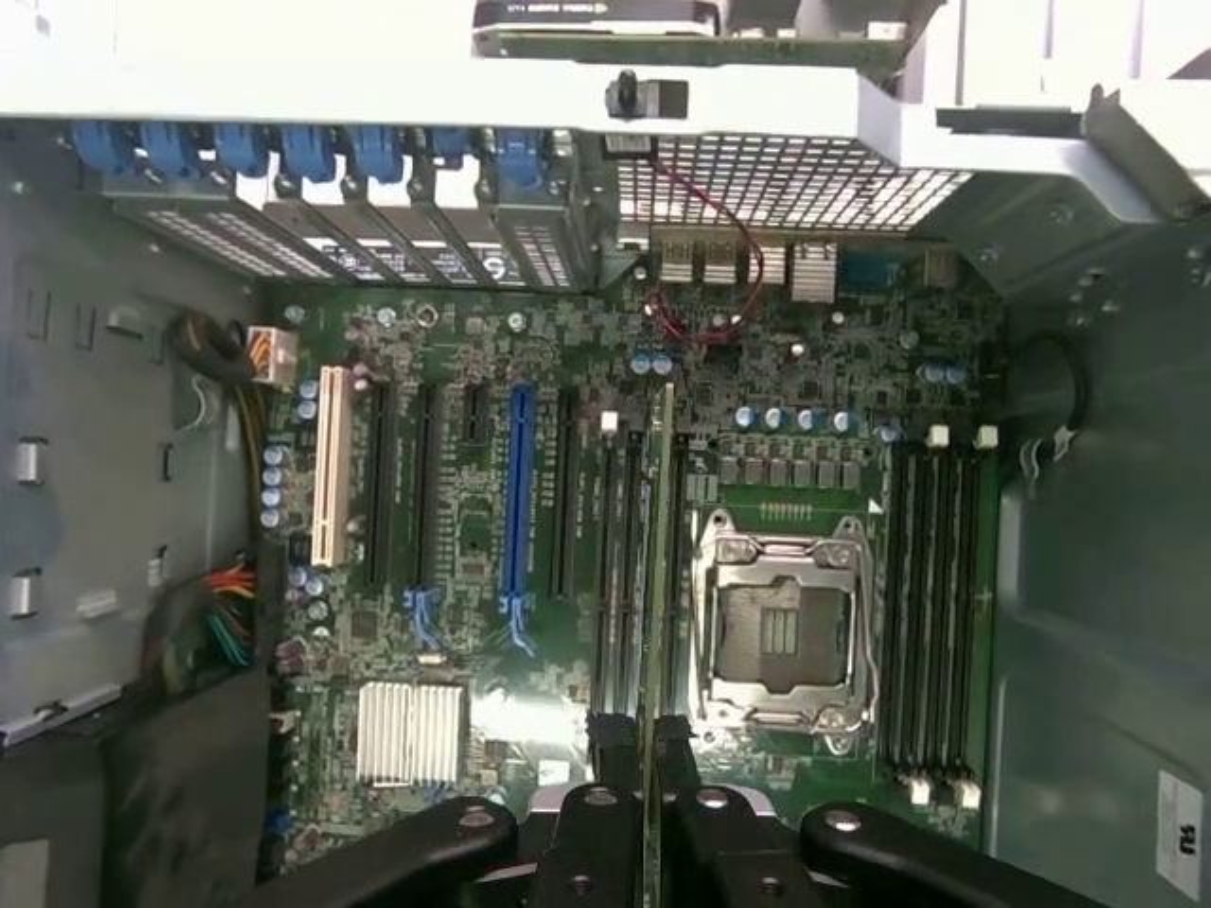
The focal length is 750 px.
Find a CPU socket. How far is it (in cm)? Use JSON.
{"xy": [780, 661], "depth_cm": 31.9}
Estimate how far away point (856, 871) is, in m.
0.09
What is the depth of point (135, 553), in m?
0.26
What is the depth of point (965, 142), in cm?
18.8
